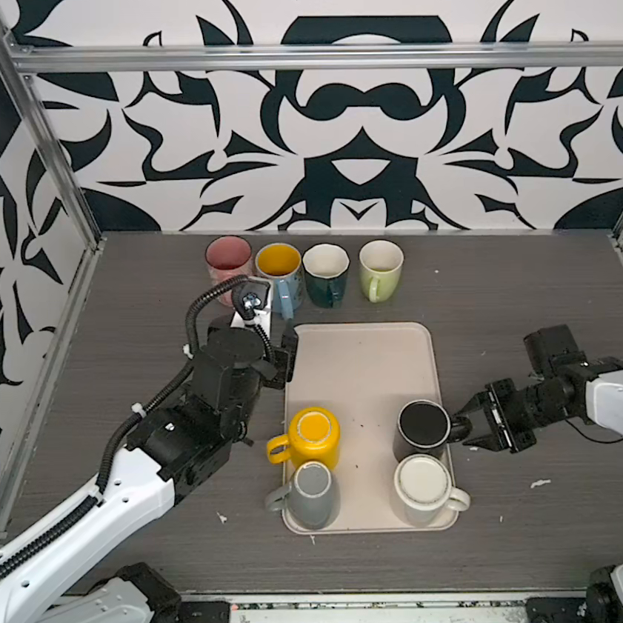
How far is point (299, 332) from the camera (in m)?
1.057
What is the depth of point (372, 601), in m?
0.789
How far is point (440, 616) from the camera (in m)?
0.769
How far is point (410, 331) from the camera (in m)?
1.068
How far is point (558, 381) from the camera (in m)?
0.685
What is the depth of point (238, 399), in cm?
58.4
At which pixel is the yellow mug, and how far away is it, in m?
(313, 435), 0.837 m
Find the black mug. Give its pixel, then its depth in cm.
(426, 425), 84.8 cm
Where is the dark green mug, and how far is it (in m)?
(326, 284), 1.028 m
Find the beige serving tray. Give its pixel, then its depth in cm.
(361, 374), 101.3 cm
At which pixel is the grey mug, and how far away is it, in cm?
(308, 497), 77.2 cm
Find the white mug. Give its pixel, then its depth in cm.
(426, 488), 80.1 cm
